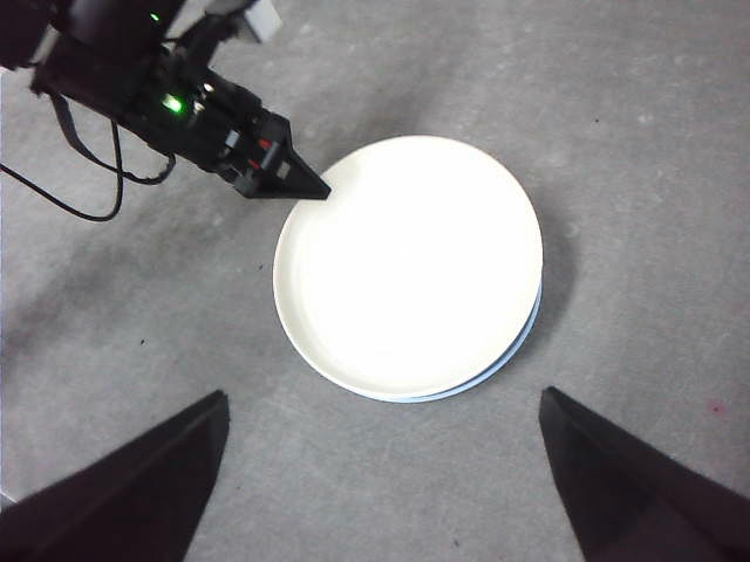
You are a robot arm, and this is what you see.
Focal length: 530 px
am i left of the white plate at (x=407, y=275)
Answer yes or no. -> yes
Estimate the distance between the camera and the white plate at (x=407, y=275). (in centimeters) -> 41.5 centimeters
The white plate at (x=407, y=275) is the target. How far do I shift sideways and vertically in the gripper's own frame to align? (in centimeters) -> 1.8 centimeters to the right / 7.5 centimeters down
